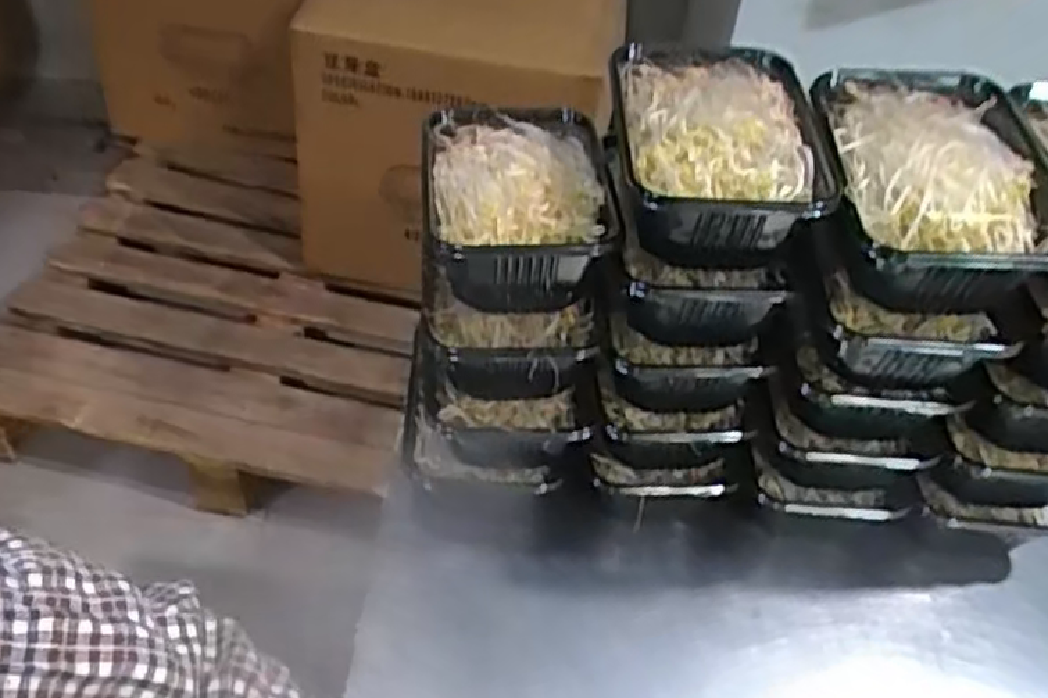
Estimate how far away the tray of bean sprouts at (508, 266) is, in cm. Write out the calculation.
Endpoints: (520, 108), (520, 313)
Real size ≈ 13.7 cm
Size in pixels = 313 - 108 = 205 px
Focal length ≈ 960 px
Depth = focal length · real size / size in pixels = 960 · 13.7 / 205 = 64.2 cm
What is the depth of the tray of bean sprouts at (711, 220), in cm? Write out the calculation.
Endpoints: (618, 155), (827, 155)
Real size ≈ 13.3 cm
Size in pixels = 827 - 618 = 209 px
Depth = focal length · real size / size in pixels = 960 · 13.3 / 209 = 61.1 cm
